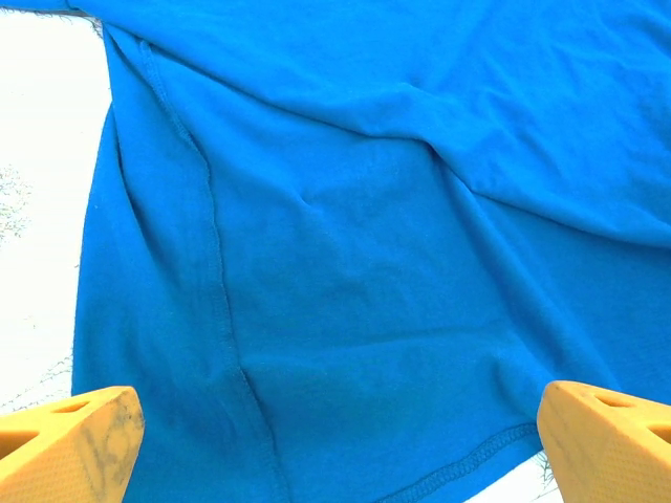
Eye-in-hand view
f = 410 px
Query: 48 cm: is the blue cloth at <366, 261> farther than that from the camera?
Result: nope
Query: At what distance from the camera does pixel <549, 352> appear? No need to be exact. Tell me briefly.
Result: 22 cm, roughly.
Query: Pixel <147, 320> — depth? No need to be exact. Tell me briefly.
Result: Somewhere near 21 cm.
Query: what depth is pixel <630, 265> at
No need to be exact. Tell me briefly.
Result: I'd say 24 cm.
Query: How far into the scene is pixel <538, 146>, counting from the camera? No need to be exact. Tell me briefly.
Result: I'd estimate 26 cm.
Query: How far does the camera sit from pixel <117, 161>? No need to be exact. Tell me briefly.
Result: It's about 24 cm away.
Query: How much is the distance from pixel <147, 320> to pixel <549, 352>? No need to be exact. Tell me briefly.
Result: Approximately 21 cm.
